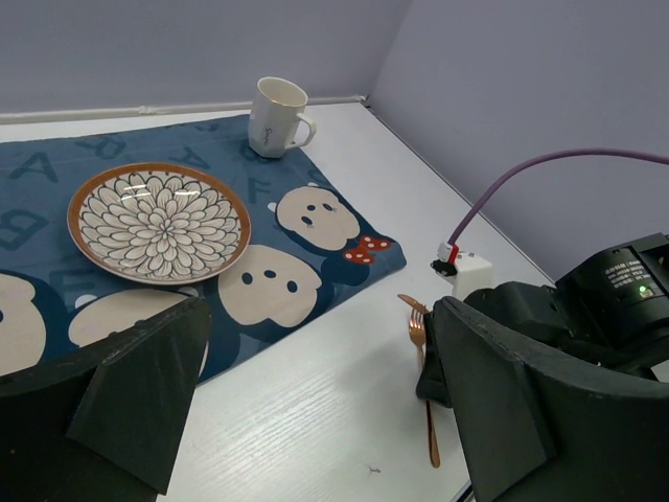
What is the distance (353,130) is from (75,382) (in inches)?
33.61

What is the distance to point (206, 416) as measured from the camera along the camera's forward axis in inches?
15.48

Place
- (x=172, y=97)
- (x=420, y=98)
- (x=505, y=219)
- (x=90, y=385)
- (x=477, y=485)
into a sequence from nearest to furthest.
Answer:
(x=90, y=385) → (x=477, y=485) → (x=172, y=97) → (x=505, y=219) → (x=420, y=98)

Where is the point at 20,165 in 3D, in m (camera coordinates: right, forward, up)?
(-0.397, 0.506, 0.114)

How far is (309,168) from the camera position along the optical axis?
71.9 centimetres

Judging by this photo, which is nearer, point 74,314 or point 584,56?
point 74,314

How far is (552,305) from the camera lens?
1.000 ft

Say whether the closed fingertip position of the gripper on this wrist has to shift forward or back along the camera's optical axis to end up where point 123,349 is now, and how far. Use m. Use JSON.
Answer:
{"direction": "back", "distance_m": 0.055}

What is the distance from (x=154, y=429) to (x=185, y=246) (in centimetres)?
42.9

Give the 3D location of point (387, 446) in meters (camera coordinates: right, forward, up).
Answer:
(0.054, 0.440, -0.204)

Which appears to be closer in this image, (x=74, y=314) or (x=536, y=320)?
(x=536, y=320)

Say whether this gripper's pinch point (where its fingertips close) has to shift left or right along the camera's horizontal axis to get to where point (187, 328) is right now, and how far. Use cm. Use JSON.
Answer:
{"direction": "left", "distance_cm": 4.2}

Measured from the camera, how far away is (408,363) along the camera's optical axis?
20.54 inches

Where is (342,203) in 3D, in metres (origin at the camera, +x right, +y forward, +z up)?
(0.008, 0.685, 0.090)

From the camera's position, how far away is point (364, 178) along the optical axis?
763 mm

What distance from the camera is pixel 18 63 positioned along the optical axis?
53.4 cm

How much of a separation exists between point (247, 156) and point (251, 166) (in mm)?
26

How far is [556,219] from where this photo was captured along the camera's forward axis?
2.549 feet

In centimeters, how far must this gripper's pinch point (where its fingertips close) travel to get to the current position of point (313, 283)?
40.0

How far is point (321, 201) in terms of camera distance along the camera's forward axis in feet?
2.196

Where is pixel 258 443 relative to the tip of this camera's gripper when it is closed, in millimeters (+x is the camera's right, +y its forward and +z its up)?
(-70, 245, -165)

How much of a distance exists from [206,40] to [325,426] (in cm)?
61.6

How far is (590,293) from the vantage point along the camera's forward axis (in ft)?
1.013

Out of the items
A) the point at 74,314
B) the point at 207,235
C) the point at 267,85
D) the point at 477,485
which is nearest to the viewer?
the point at 477,485

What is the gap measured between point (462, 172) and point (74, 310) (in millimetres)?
763

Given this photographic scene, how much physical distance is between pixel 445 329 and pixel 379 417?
0.357 metres

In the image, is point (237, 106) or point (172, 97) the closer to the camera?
point (172, 97)
